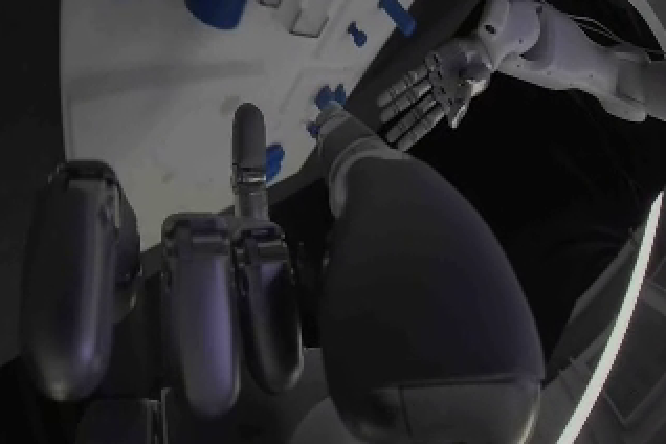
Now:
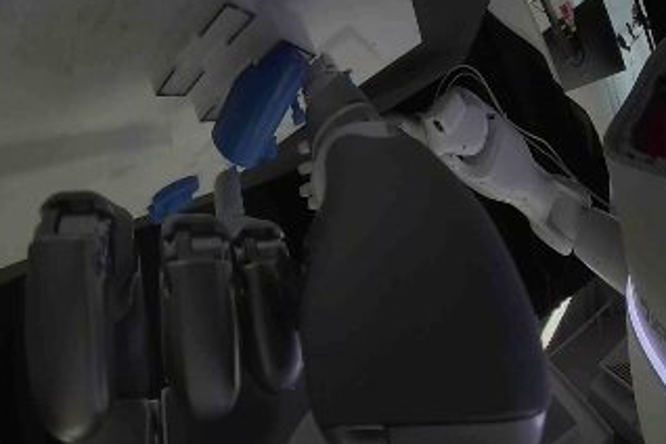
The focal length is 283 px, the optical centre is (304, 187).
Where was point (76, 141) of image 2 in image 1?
[194, 66]
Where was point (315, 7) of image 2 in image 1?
out of view
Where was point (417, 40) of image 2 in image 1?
out of view
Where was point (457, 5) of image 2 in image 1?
out of view
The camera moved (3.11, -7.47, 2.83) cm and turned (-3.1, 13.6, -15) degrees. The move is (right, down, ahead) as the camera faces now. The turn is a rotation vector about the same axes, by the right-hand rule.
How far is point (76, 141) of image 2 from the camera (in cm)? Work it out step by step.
In image 1: (194, 66)
Lens distortion: too large to triangulate
Depth by eye ≈ 12.0 cm
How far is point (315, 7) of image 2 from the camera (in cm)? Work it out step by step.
In image 1: out of view, so can't triangulate
Depth by eye ≈ 14.6 cm
